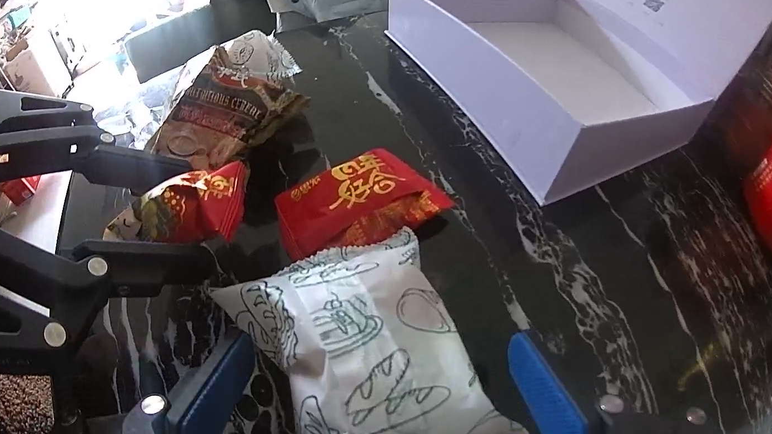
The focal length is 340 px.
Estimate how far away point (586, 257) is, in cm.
16.2
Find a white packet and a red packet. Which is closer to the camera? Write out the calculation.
White packet: pixel (388, 397), depth ≈ 8.2 cm
Red packet: pixel (360, 201), depth ≈ 15.2 cm
Comparison: 8.2 < 15.2
Closer: white packet
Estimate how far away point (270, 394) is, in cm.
12.8
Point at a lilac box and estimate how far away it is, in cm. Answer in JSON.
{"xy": [589, 76], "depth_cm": 25.6}
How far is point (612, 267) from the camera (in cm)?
15.8
